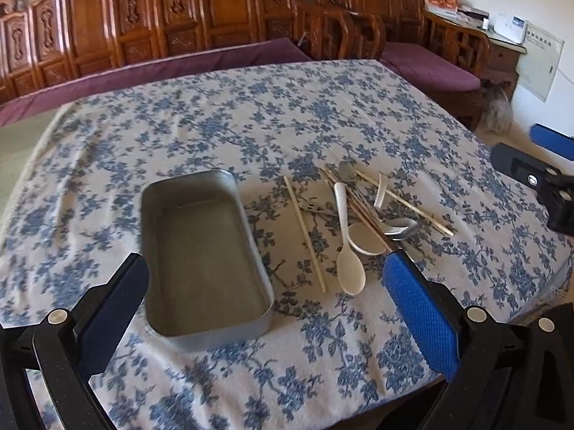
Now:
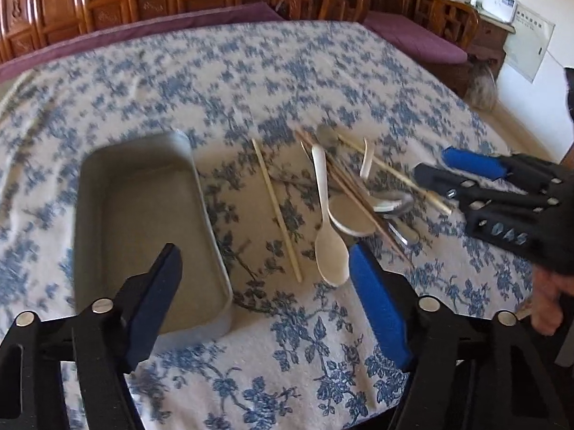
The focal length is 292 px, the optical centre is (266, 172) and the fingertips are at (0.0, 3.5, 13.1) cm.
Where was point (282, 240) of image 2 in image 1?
[310, 260]
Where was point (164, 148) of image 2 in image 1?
[212, 184]
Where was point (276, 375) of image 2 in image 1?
[305, 365]
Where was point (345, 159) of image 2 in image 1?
[362, 192]
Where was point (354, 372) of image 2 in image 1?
[367, 364]
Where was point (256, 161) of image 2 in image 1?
[288, 195]
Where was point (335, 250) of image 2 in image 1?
[353, 267]
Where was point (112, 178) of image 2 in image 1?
[165, 209]
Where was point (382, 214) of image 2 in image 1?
[392, 237]
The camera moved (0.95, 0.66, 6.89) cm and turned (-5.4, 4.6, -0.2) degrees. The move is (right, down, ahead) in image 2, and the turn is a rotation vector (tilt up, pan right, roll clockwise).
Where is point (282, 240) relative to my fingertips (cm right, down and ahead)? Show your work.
In image 1: (310, 260)
Lens distortion: too large to triangulate
Estimated depth ~ 27.6 cm
Right of the camera ~ 1.5 cm
Down from the camera ~ 6.6 cm
From the fingertips = (right, down, depth) - fingertips = (1.5, 6.6, 27.6) - (0.0, 3.5, 13.1) = (1.5, 3.1, 14.5) cm
If I closed now, would that point be between the fingertips? no
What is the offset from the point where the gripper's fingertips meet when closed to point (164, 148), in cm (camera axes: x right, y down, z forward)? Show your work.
In image 1: (212, 184)
Lens distortion: too large to triangulate
Estimated depth ~ 31.1 cm
Right of the camera ~ -11.4 cm
Down from the camera ~ -2.7 cm
From the fingertips = (right, down, depth) - fingertips = (-11.4, -2.7, 31.1) - (0.0, 3.5, 13.1) = (-11.4, -6.2, 18.0) cm
If I closed now, would that point be between the fingertips? no
